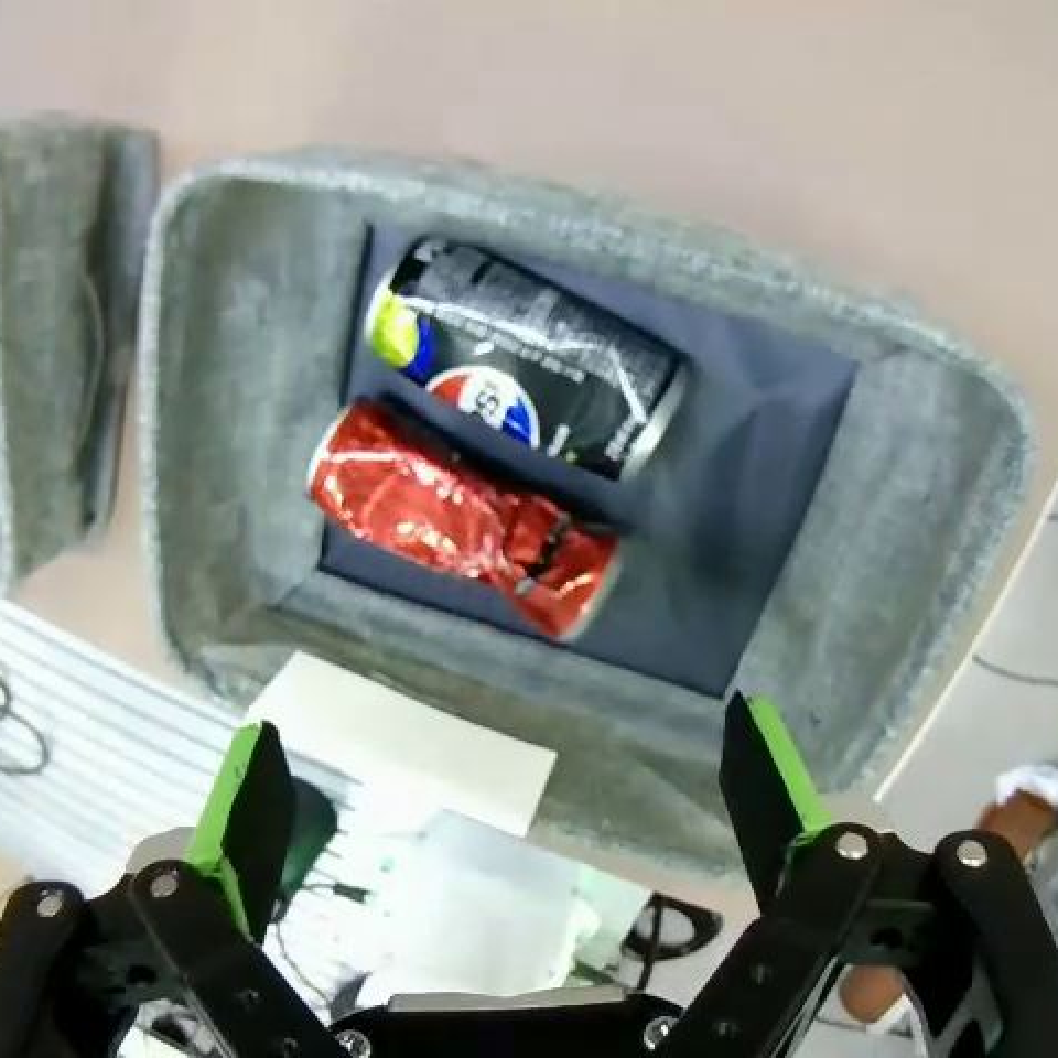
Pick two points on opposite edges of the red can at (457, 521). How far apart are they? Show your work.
Actual size ~ 12.7 cm
Endpoints: (322, 445), (599, 601)
Size in the image = sqrt((599 - 322)**2 + (601 - 445)**2) = 318 px
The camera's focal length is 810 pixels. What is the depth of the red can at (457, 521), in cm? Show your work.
Distance = focal length * actual size / size in the image = 810 * 12.7 / 318 = 32.3 cm
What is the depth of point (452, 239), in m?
0.302
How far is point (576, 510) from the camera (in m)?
0.341
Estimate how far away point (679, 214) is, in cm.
29.1
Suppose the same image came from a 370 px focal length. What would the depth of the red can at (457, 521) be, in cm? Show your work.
Distance = focal length * actual size / size in the image = 370 * 12.7 / 318 = 14.8 cm
